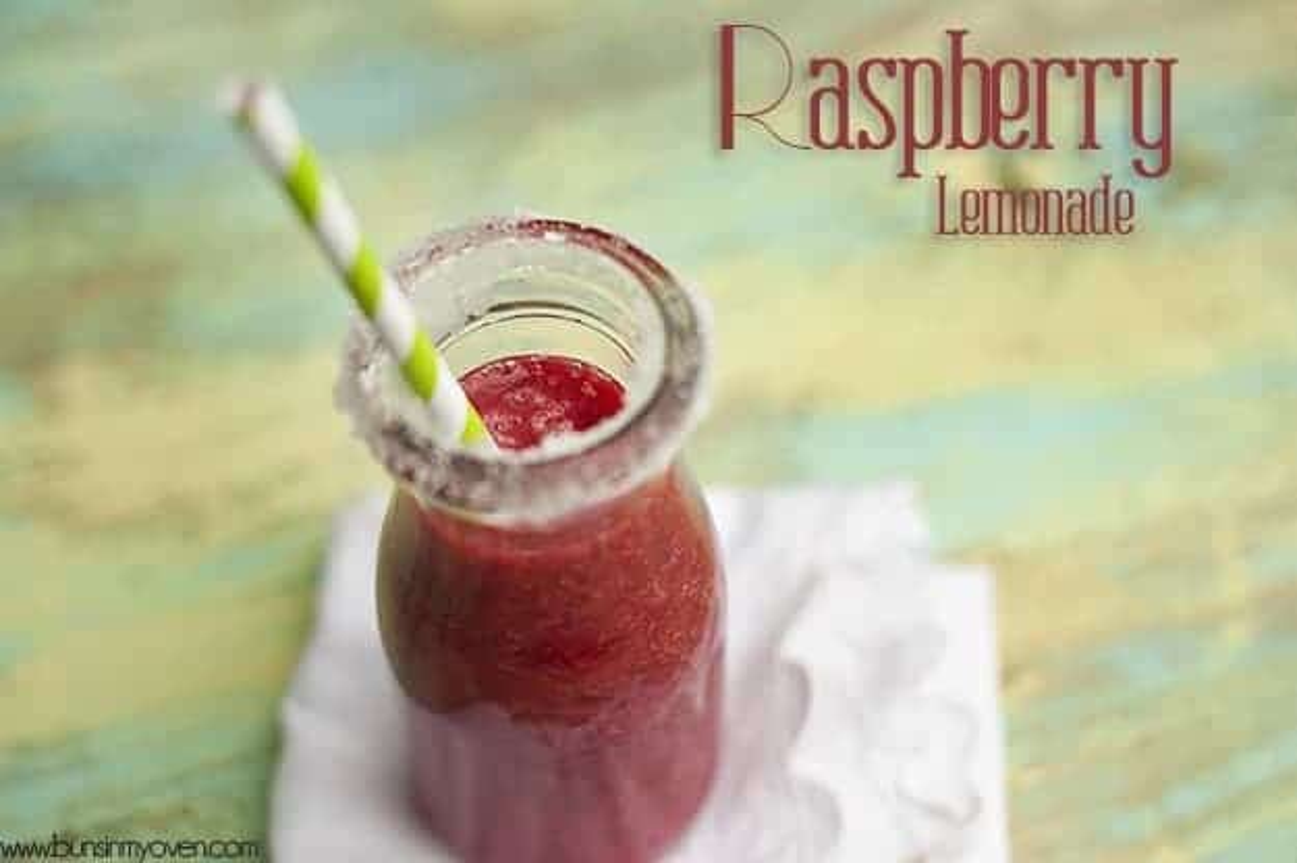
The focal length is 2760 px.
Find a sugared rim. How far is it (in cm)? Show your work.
Pixel: (577, 453)
Endpoints: (357, 432), (706, 357)
Size in pixels = √((706 - 357)² + (432 - 357)²) = 357 px
Actual size ≈ 5.8 cm
Distance from the camera = focal length × actual size / size in pixels = 2760 × 5.8 / 357 = 44.8 cm
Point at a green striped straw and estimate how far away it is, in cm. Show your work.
Pixel: (357, 262)
Endpoints: (245, 84), (482, 449)
Size in pixels = √((482 - 245)² + (449 - 84)²) = 435 px
Actual size ≈ 6.7 cm
Distance from the camera = focal length × actual size / size in pixels = 2760 × 6.7 / 435 = 42.5 cm
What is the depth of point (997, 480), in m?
0.60
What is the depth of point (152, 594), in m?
0.59
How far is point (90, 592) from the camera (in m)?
0.59
